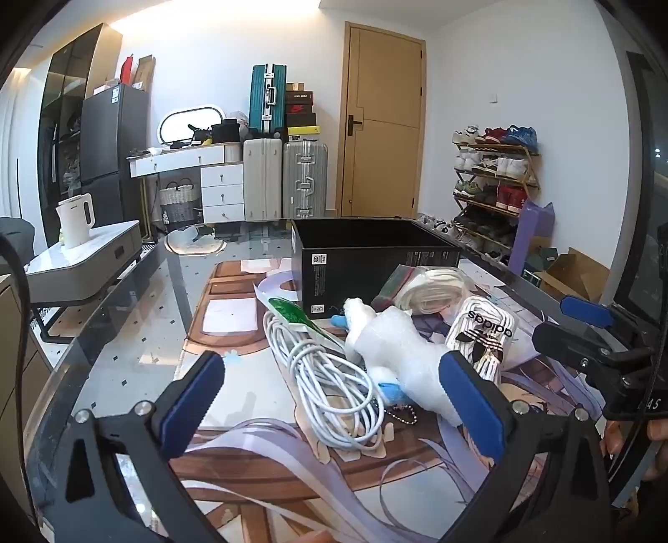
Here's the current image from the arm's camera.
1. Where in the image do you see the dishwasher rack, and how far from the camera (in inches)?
No dishwasher rack in view, so I can't say.
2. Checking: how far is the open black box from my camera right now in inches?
Around 9.4 inches.
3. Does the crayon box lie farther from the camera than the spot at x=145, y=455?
I don't see the crayon box anywhere in the frame.
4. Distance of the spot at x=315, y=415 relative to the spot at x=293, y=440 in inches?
Around 0.9 inches.
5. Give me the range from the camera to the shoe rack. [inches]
Around 56.0 inches.
